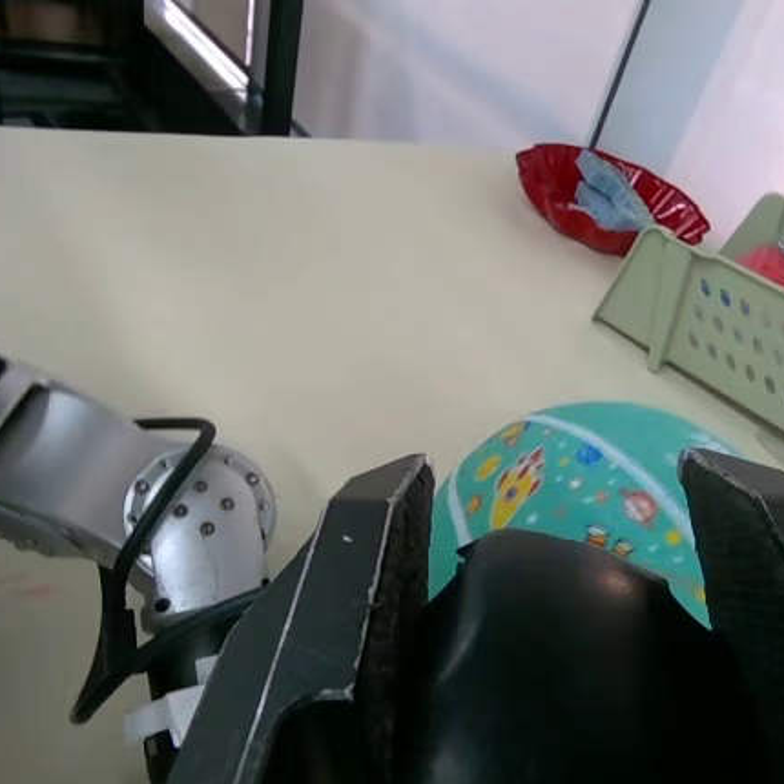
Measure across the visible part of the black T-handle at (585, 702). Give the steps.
Physical size ≈ 3.6 cm
Endpoints: (405, 702), (748, 702)
Size in pixels = 748 - 405 = 343 px
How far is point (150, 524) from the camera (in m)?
0.261
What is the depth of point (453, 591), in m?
0.079
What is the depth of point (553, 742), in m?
0.065
